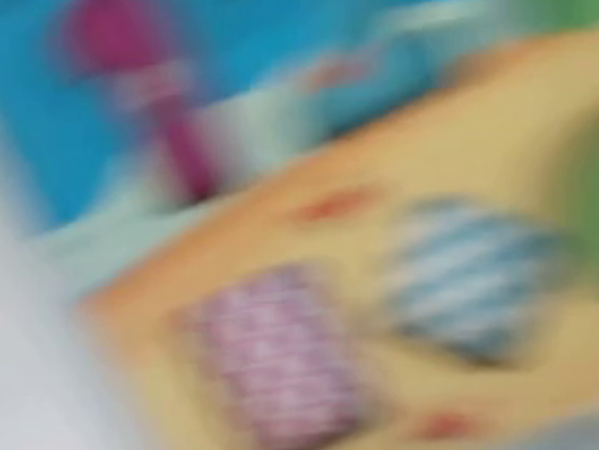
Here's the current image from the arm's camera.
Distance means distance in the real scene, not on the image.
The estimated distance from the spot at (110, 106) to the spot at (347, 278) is 51 mm.
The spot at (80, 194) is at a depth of 233 mm.
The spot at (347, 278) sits 233 mm from the camera.
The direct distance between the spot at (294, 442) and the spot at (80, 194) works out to 61 mm.
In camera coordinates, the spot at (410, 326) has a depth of 236 mm.
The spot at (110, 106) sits 227 mm from the camera.
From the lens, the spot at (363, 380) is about 241 mm away.
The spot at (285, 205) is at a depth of 229 mm.
